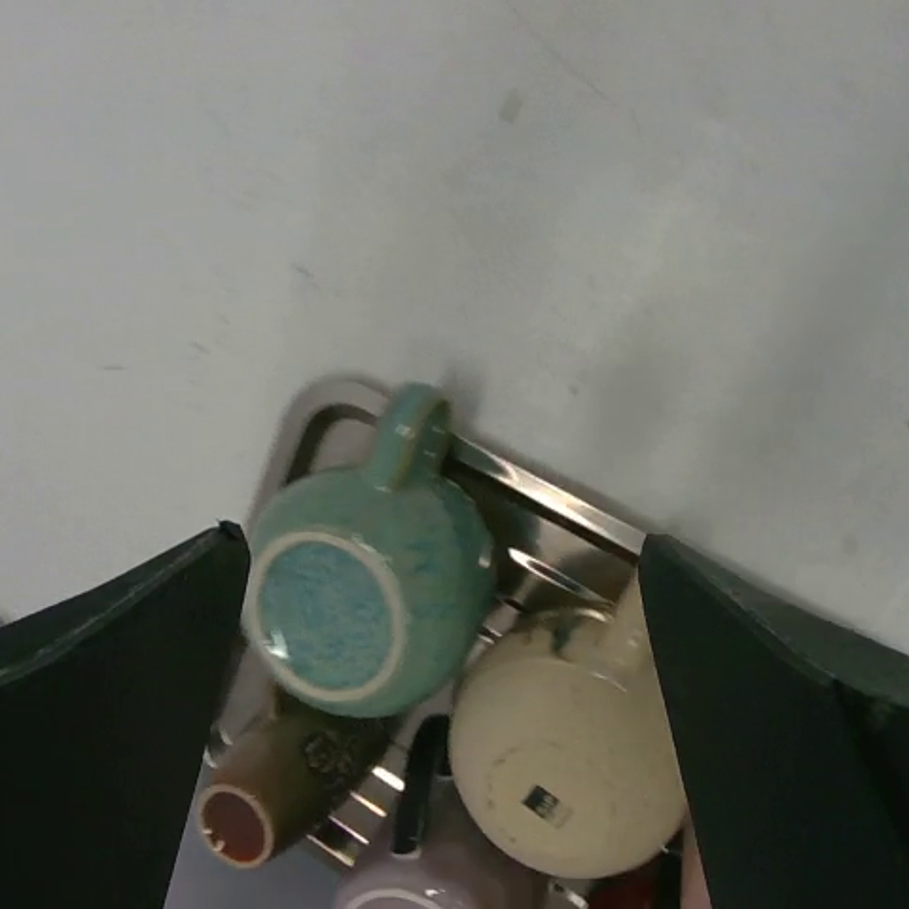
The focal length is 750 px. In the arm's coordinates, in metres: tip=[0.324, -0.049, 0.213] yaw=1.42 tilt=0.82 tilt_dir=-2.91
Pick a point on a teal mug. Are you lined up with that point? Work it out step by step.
Teal mug: pixel (368, 597)
Going straight down, the gripper lands at: (622, 445)
Gap right in the picture ~ -0.081 m
Gap up in the picture ~ -0.056 m
Picture right, in the arm's axes = (cos(yaw), sin(yaw)) = (cos(1.42), sin(1.42)) = (0.150, 0.989)
Picture up, in the arm's axes = (-sin(yaw), cos(yaw)) = (-0.989, 0.150)
Move = gap right * picture right + gap up * picture up = -0.081 * (0.150, 0.989) + (-0.056) * (-0.989, 0.150) = (0.043, -0.089) m
Target = tip + move = (0.324, -0.049) + (0.043, -0.089) = (0.367, -0.138) m
Distance to move = sqrt(0.043**2 + (-0.089)**2) = 0.099 m
Lined up (within 0.02 m)? 0.099 >= 0.02, so no
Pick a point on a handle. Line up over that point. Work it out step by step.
Handle: pixel (415, 425)
Going straight down, the gripper lands at: (622, 445)
Gap right in the picture ~ -0.083 m
Gap up in the picture ~ 0.009 m
Picture right, in the arm's axes = (cos(yaw), sin(yaw)) = (cos(1.42), sin(1.42)) = (0.150, 0.989)
Picture up, in the arm's axes = (-sin(yaw), cos(yaw)) = (-0.989, 0.150)
Move = gap right * picture right + gap up * picture up = -0.083 * (0.150, 0.989) + 0.009 * (-0.989, 0.150) = (-0.021, -0.081) m
Target = tip + move = (0.324, -0.049) + (-0.021, -0.081) = (0.303, -0.130) m
Distance to move = sqrt((-0.021)**2 + (-0.081)**2) = 0.084 m
Already lined up (within 0.02 m)? 0.084 >= 0.02, so no
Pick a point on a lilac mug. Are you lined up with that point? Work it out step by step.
Lilac mug: pixel (427, 860)
Going straight down, the gripper lands at: (622, 445)
Gap right in the picture ~ -0.061 m
Gap up in the picture ~ -0.172 m
Picture right, in the arm's axes = (cos(yaw), sin(yaw)) = (cos(1.42), sin(1.42)) = (0.150, 0.989)
Picture up, in the arm's axes = (-sin(yaw), cos(yaw)) = (-0.989, 0.150)
Move = gap right * picture right + gap up * picture up = -0.061 * (0.150, 0.989) + (-0.172) * (-0.989, 0.150) = (0.161, -0.086) m
Target = tip + move = (0.324, -0.049) + (0.161, -0.086) = (0.485, -0.135) m
Distance to move = sqrt(0.161**2 + (-0.086)**2) = 0.183 m
Lined up (within 0.02 m)? 0.183 >= 0.02, so no
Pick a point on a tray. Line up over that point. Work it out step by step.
Tray: pixel (563, 544)
Going straight down, the gripper lands at: (622, 445)
Gap right in the picture ~ -0.025 m
Gap up in the picture ~ -0.048 m
Picture right, in the arm's axes = (cos(yaw), sin(yaw)) = (cos(1.42), sin(1.42)) = (0.150, 0.989)
Picture up, in the arm's axes = (-sin(yaw), cos(yaw)) = (-0.989, 0.150)
Move = gap right * picture right + gap up * picture up = -0.025 * (0.150, 0.989) + (-0.048) * (-0.989, 0.150) = (0.044, -0.032) m
Target = tip + move = (0.324, -0.049) + (0.044, -0.032) = (0.368, -0.081) m
Distance to move = sqrt(0.044**2 + (-0.032)**2) = 0.054 m
Already lined up (within 0.02 m)? 0.054 >= 0.02, so no
